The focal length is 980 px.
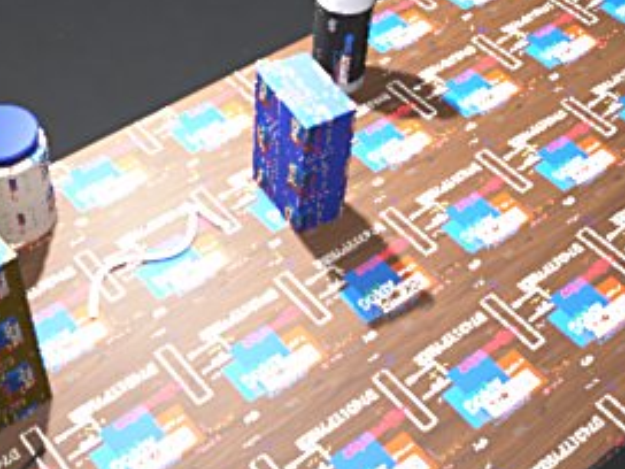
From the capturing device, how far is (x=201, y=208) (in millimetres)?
1079

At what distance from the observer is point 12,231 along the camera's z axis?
3.321 feet

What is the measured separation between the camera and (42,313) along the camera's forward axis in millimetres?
981

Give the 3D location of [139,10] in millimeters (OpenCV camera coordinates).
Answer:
(-419, -541, 2353)

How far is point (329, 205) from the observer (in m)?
1.066

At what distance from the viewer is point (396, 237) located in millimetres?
1079

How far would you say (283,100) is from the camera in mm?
972

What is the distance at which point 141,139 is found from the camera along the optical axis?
3.774 ft

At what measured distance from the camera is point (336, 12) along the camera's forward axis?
1.132 metres

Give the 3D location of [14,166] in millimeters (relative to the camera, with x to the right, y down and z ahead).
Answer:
(-294, -67, 953)

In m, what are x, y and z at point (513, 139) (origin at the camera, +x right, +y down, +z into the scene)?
(0.238, -0.113, 1.192)

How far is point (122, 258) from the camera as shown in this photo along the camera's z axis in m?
1.026
